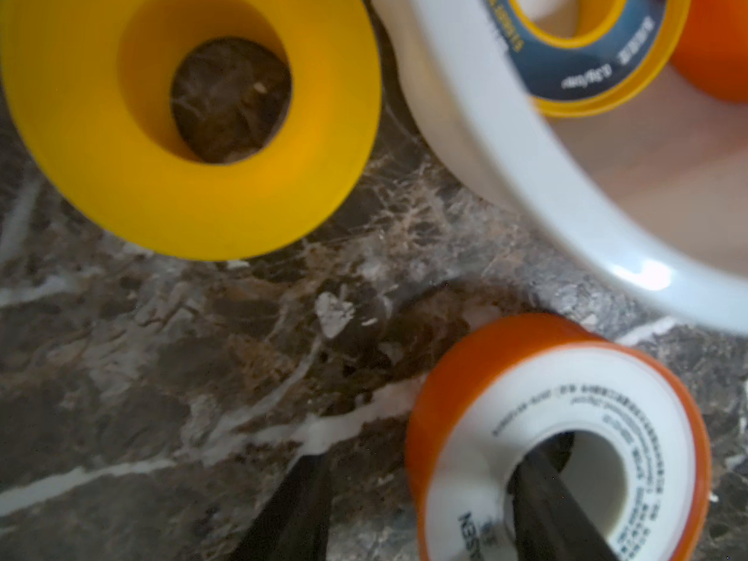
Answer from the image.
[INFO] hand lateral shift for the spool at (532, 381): 0.024 m to the right
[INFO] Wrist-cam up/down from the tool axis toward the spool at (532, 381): up
